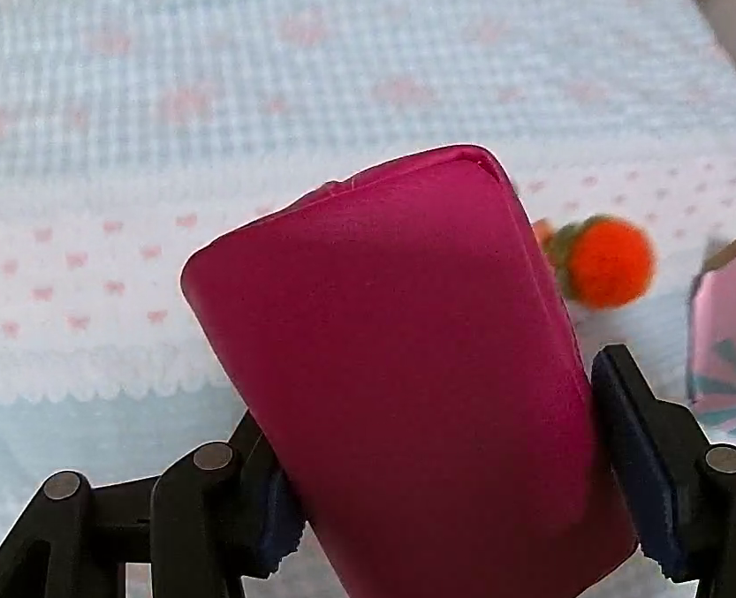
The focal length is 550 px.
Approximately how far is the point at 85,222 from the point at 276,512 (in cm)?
40.7

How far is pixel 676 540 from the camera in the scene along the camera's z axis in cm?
6.3

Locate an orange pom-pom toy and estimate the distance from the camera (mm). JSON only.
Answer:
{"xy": [604, 263], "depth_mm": 415}

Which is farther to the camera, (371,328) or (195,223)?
(195,223)

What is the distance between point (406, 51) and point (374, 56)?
3.6 centimetres

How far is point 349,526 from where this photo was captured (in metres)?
0.091

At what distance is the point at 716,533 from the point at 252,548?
66 mm

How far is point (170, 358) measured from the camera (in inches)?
15.27

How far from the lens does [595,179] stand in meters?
0.501

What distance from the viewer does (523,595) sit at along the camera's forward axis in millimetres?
93

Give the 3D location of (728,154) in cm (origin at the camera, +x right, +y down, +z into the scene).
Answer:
(44.6, -17.3, 55.0)

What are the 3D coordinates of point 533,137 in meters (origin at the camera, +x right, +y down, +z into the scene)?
(0.163, -0.161, 0.505)

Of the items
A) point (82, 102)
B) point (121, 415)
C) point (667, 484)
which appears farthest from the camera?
point (82, 102)

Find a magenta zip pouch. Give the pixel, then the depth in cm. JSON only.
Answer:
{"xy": [410, 409], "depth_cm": 8.8}

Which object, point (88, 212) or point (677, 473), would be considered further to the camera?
point (88, 212)

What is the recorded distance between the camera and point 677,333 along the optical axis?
457 mm

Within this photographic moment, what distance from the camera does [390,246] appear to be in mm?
85

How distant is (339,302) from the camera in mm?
85

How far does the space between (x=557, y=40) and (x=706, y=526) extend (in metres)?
0.611
